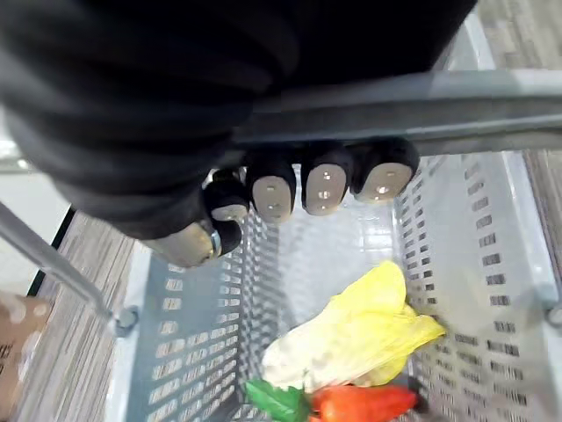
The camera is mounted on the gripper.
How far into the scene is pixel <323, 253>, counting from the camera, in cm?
37.3 cm
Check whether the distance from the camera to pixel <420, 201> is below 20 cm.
no
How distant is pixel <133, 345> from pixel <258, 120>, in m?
0.165 m
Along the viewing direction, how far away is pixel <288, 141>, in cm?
8.8 cm
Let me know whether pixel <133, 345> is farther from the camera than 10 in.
no
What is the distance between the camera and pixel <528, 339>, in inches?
5.9 in
